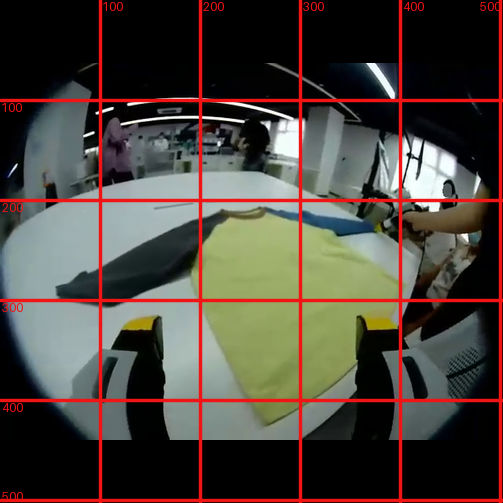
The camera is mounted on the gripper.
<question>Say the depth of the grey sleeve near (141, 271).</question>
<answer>The depth of the grey sleeve near (141, 271) is 21.3 cm.</answer>
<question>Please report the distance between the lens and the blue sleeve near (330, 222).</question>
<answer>From the viewpoint of this photo, the blue sleeve near (330, 222) is 50.4 cm away.</answer>
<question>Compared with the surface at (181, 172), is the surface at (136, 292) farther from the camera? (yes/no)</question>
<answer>no</answer>
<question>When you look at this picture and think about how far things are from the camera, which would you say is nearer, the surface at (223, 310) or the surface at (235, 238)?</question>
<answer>From the camera's viewpoint, the closer of the surface at (223, 310) and the surface at (235, 238) is the surface at (223, 310).</answer>
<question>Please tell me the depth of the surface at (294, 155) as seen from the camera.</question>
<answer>Seen from the camera, the surface at (294, 155) lies at a depth of 460.4 cm.</answer>
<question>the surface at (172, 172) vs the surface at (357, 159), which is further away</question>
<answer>Of the two, the surface at (172, 172) and the surface at (357, 159), the farther is the surface at (357, 159).</answer>
